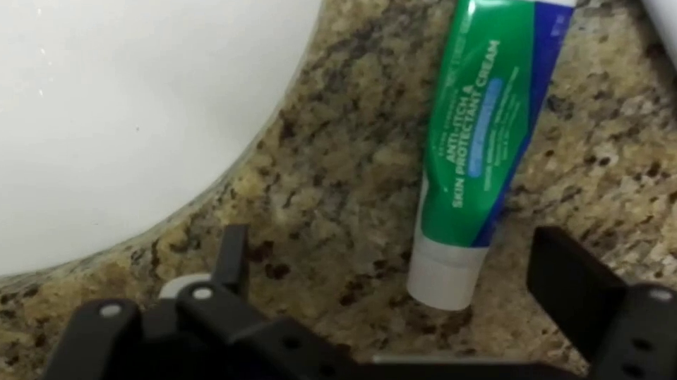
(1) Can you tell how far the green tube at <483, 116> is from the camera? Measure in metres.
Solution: It's about 0.163m away.
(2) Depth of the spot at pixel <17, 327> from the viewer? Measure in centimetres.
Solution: That's 19.6cm.
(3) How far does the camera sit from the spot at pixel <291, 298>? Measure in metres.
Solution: Around 0.203m.
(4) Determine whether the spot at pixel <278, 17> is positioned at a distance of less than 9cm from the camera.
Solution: No.
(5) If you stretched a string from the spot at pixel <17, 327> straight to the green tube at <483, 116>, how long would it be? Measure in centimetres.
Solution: approx 19.1cm
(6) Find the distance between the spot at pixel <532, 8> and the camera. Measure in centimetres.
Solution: It's 15.2cm away.
